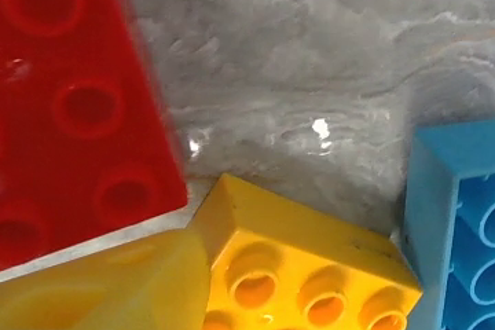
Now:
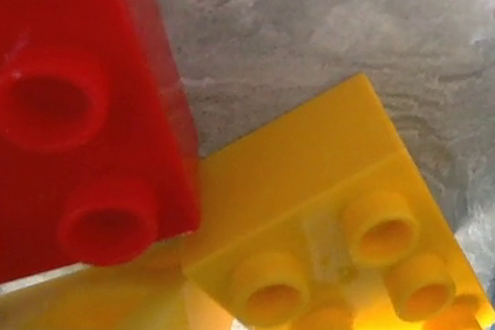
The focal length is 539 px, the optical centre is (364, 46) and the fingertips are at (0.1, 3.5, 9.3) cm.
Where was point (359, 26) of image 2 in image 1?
[295, 60]
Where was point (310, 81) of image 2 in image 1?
[263, 104]
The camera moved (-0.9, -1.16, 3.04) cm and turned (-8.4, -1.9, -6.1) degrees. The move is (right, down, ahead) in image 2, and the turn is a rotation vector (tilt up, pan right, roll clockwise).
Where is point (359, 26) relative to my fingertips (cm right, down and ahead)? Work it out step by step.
In image 1: (295, 60)
Lens distortion: small
Corrected for the turn = (295, 60) rotated by (8.4, 1.9, 6.1) degrees = (316, -26)
Disparity in y = -26 − 26 = -52 px
Pixels from centre = -26 − 46 = -72 px
Depth = (focal length × move down − pixels from centre × move ahead) ÷ disparity = (539 × (-1.16) − (-72) × 3.04) ÷ (-52) = (-625.24 − (-218.88)) ÷ (-52) = -406.36 ÷ (-52) = 7.8 cm
Right of the camera = (x − centre x) × depth ÷ focal length = (359 − 364) × 7.8 ÷ 539 = -0.1 cm
Down from the camera = (y − centre y) × depth ÷ focal length = (26 − 46) × 7.8 ÷ 539 = -0.3 cm
Offset = (right, down, depth) − fingertips = (-0.1, -0.3, 7.8) − (0.1, 3.5, 9.3) = (-0.2, -3.8, -1.5) cm
Between the fingers? no
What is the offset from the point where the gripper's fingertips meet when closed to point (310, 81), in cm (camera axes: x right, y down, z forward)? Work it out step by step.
In image 1: (263, 104)
Lens distortion: small
Corrected for the turn = (263, 104) rotated by (8.4, 1.9, 6.1) degrees = (280, 15)
Disparity in y = 15 − 81 = -66 px
Pixels from centre = 15 − 46 = -31 px
Depth = (focal length × move down − pixels from centre × move ahead) ÷ disparity = (539 × (-1.16) − (-31) × 3.04) ÷ (-66) = (-625.24 − (-94.24)) ÷ (-66) = -531 ÷ (-66) = 8.0 cm
Right of the camera = (x − centre x) × depth ÷ focal length = (310 − 364) × 8.0 ÷ 539 = -0.8 cm
Down from the camera = (y − centre y) × depth ÷ focal length = (81 − 46) × 8.0 ÷ 539 = 0.5 cm
Offset = (right, down, depth) − fingertips = (-0.8, 0.5, 8.0) − (0.1, 3.5, 9.3) = (-0.9, -3.0, -1.3) cm
Between the fingers? no
